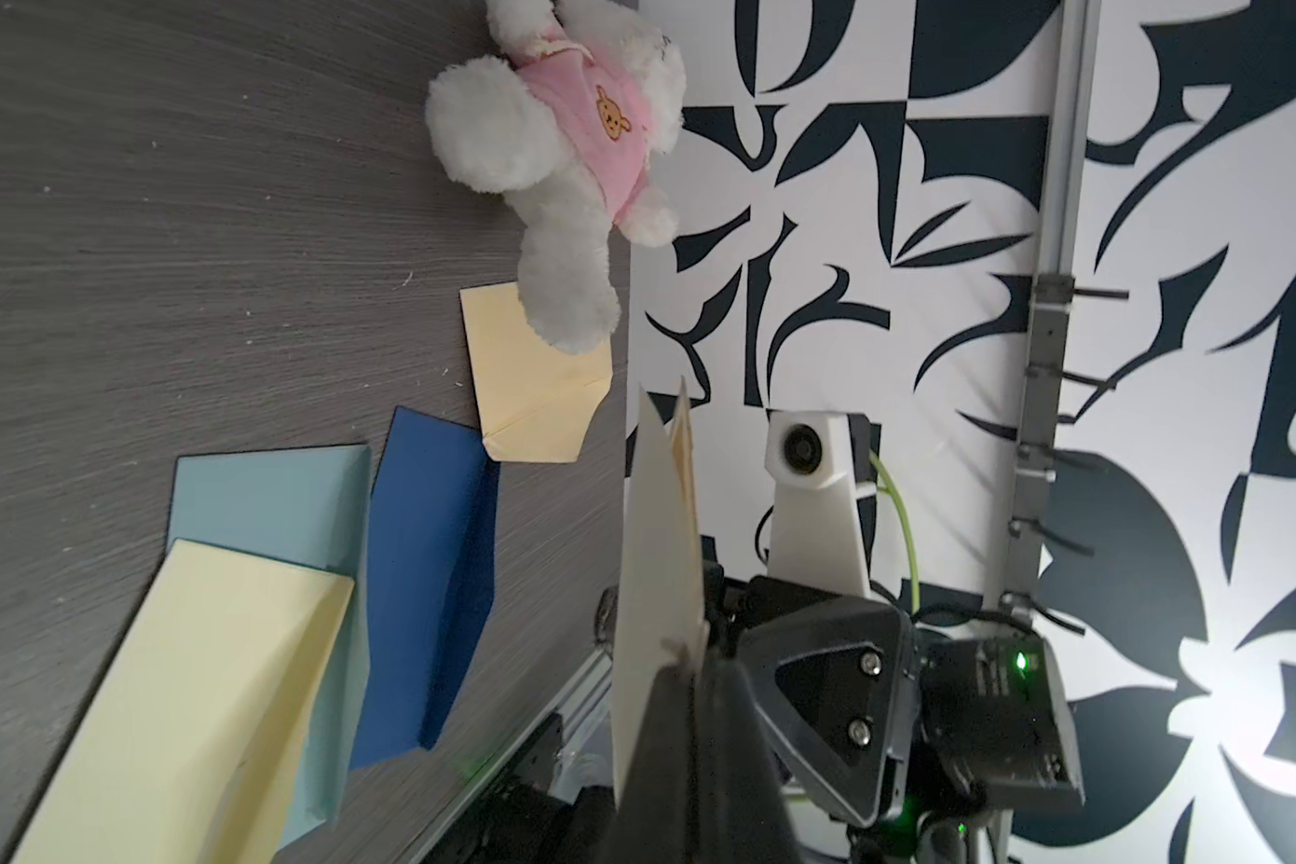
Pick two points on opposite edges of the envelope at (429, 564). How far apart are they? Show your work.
Real size ≈ 23.3 cm
Edges: (418, 747), (438, 418)
Apparent size = √((438 - 418)² + (747 - 418)²) = 330 px
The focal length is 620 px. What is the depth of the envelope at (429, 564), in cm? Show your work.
Distance = focal length × real size / apparent size = 620 × 23.3 / 330 = 43.8 cm
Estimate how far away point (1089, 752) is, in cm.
67.0
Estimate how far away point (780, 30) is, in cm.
71.4
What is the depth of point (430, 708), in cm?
47.4
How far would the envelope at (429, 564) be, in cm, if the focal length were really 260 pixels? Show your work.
Distance = focal length × real size / apparent size = 260 × 23.3 / 330 = 18.4 cm
